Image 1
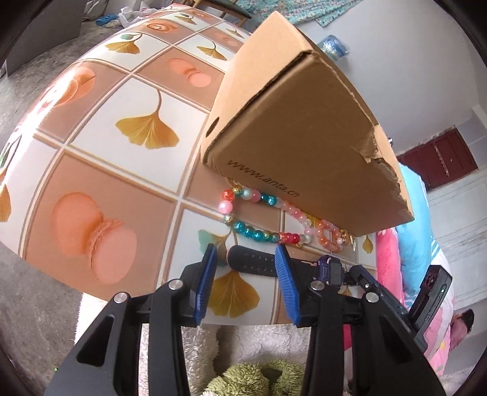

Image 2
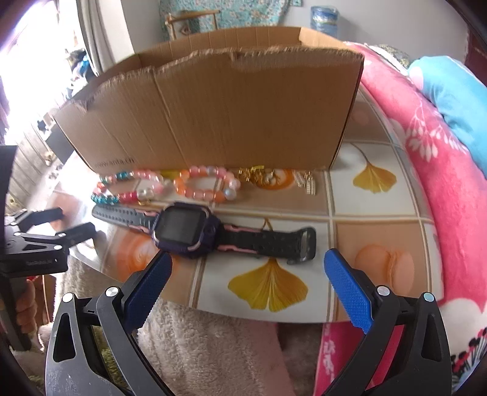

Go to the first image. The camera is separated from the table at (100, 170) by 9.7cm.
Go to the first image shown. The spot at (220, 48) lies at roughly 23.7cm from the camera.
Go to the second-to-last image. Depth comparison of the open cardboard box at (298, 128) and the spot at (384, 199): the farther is the spot at (384, 199).
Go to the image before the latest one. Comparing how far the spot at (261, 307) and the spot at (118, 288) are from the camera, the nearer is the spot at (118, 288).
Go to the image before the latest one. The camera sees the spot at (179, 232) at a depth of 12.1cm.
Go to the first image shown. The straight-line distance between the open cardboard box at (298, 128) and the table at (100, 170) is 13.2cm.
